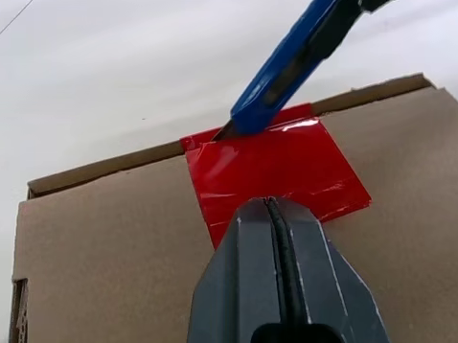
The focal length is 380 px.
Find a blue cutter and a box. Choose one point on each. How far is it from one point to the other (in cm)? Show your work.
Blue cutter: at (299, 54), depth ≈ 10.9 cm
Box: at (447, 245), depth ≈ 9.3 cm
Gap in the image plane ≈ 6.3 cm
Depth gap = 10.9 - 9.3 = 1.6 cm
Distance = √(gap in the image plane² + depth gap²) = √(6.3² + 1.6²) = 6.5 cm
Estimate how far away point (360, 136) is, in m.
0.117
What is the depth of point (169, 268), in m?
0.098
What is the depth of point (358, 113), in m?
0.123
